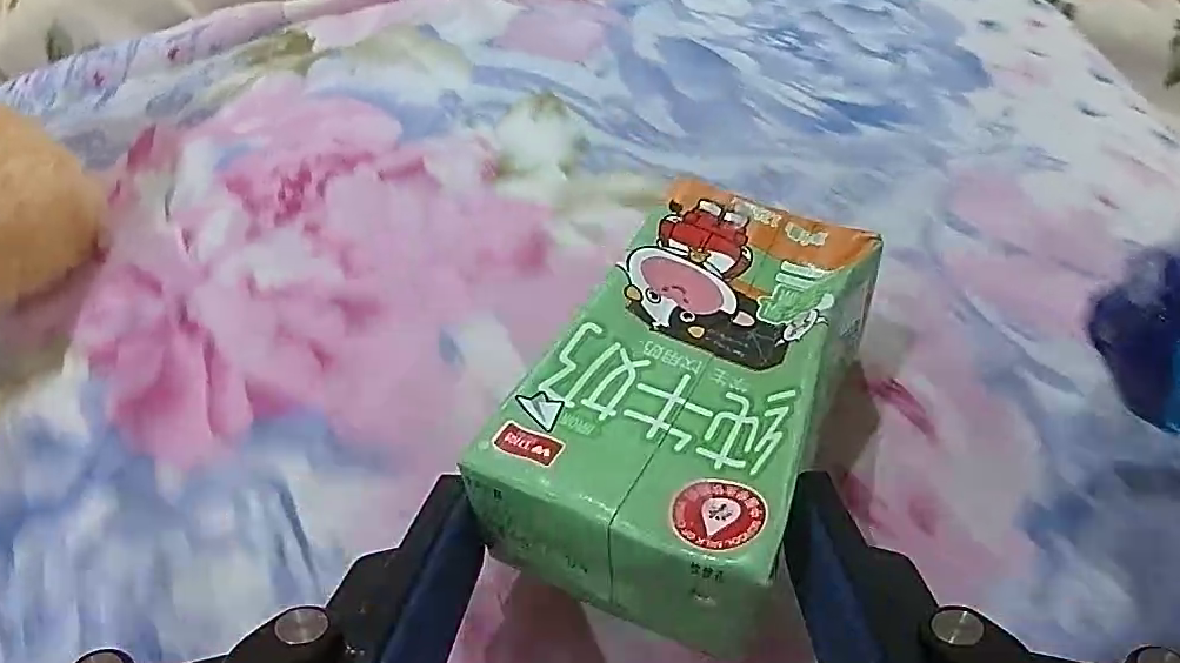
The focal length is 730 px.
- If one sentence says the peach teddy bear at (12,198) is not left of centre and another says the peach teddy bear is not right of centre, which sentence is correct, the first or the second?
= the second
- If you kept only the pixel columns with index above width / 2, would the peach teddy bear still be visible?
= no
